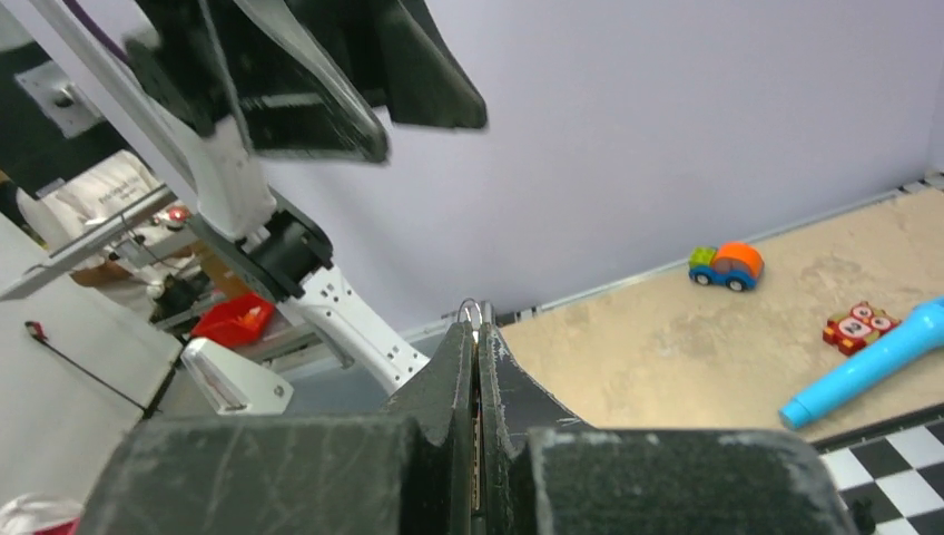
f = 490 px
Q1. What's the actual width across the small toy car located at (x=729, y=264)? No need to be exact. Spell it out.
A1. sixty-one millimetres

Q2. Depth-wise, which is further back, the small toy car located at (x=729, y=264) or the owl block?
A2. the small toy car

